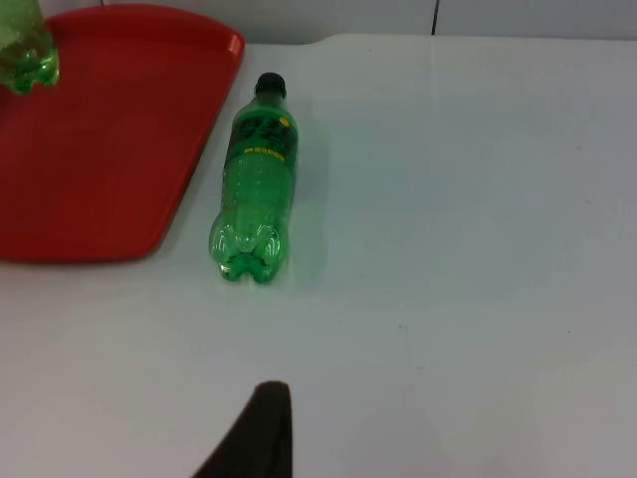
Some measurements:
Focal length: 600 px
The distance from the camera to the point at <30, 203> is 54.5 cm.
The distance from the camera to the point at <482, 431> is 40.7 cm.
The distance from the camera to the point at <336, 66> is 68.9 cm.
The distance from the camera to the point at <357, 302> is 47.7 cm.
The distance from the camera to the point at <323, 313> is 47.0 cm.
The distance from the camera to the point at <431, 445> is 40.1 cm.
